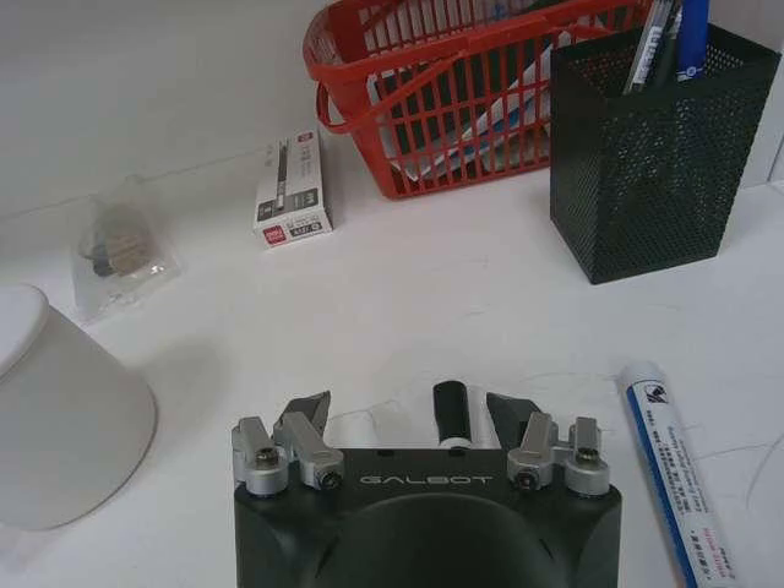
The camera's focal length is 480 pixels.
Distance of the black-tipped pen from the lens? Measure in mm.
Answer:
222mm
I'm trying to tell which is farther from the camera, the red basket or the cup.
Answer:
The red basket
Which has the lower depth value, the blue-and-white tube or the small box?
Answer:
The blue-and-white tube
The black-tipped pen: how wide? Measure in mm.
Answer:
16mm
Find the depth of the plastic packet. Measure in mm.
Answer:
407mm
